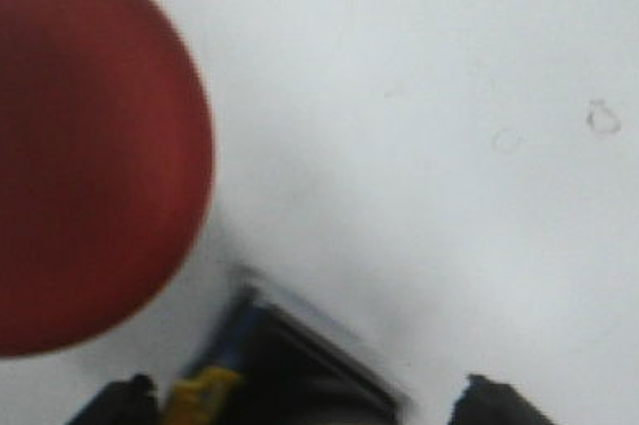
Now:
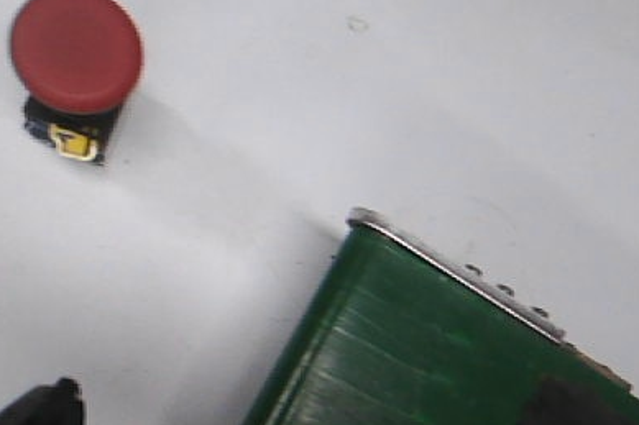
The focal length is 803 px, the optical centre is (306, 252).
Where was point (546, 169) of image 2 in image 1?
out of view
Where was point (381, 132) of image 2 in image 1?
[555, 322]
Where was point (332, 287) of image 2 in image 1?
out of view
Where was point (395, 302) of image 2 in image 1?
out of view
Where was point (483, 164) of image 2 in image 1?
out of view
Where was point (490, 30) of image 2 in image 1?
out of view
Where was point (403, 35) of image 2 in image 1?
out of view
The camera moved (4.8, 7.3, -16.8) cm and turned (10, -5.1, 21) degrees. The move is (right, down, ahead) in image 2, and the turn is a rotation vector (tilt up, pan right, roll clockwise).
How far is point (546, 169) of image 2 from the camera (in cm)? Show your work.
In image 1: out of view, so can't triangulate
Depth by eye ≈ 35.9 cm
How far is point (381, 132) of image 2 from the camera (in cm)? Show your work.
In image 1: (555, 322)
Lens distortion: small
Without the rotation = (555, 322) rotated by (-10, 5.1, -21) degrees = (676, 354)
Disparity in x = 676 − 381 = 295 px
Pixels from centre = 676 − 306 = 370 px
Depth = (focal length × move right − pixels from centre × move ahead) / disparity = (803 × 4.8 − 370 × (-16.8)) / 295 = (3854.4 − (-6216)) / 295 = 10070.4 / 295 = 34.1 cm
